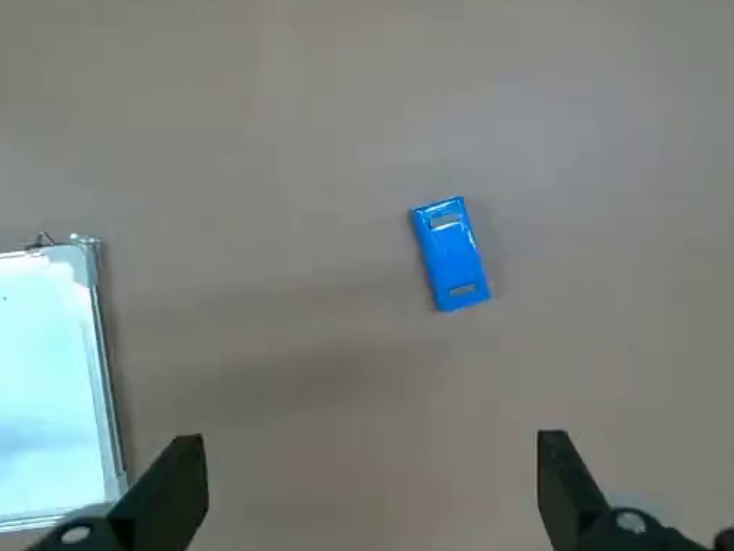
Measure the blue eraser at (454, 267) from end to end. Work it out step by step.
Actual size ≈ 10.7 cm
Opposite edges: (436, 202), (465, 305)
Size in pixels = √((465 − 436)² + (305 − 202)²) = 107 px
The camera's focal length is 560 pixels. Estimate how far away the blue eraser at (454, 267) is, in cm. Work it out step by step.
Distance from the camera = focal length × actual size ÷ size in pixels = 560 × 10.7 ÷ 107 = 56.0 cm
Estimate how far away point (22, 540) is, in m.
0.598
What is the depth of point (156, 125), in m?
0.585
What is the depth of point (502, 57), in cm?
58.3
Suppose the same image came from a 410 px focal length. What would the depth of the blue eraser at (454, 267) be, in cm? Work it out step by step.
Distance from the camera = focal length × actual size ÷ size in pixels = 410 × 10.7 ÷ 107 = 41.0 cm
